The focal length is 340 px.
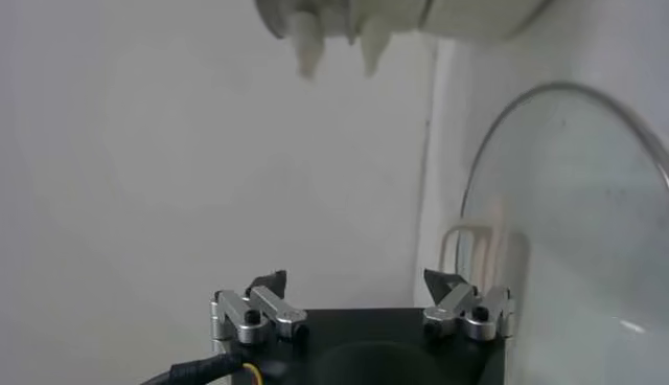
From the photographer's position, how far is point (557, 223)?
0.233 m

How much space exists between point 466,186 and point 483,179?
0.039 metres

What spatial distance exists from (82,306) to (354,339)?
0.817 m

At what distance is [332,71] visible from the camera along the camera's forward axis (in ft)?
2.065

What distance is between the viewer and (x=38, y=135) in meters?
0.663

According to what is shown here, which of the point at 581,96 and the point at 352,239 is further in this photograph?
the point at 352,239

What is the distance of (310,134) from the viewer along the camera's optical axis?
0.649 m

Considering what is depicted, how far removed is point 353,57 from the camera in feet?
2.044

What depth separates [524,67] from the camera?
29.0 centimetres

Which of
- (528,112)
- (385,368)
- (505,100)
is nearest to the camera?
(385,368)

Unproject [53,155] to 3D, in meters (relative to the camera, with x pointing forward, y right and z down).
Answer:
(0.669, -0.559, -0.079)

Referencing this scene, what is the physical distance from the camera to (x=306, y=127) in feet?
2.123

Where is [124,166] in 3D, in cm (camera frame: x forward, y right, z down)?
(67.1, -41.9, -5.7)

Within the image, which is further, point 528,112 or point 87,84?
point 87,84

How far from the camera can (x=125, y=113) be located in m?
0.652

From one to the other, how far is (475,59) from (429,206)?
10.09 inches

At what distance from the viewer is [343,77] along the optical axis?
63.0 cm

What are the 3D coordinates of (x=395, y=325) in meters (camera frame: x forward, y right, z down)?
(0.162, 0.027, 0.061)

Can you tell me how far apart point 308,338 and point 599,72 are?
0.221m

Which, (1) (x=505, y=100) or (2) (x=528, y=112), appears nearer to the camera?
(2) (x=528, y=112)

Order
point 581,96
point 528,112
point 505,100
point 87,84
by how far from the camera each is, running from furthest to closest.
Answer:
point 87,84 → point 505,100 → point 528,112 → point 581,96

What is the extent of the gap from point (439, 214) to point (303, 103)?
1.049ft

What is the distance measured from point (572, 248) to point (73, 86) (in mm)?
816
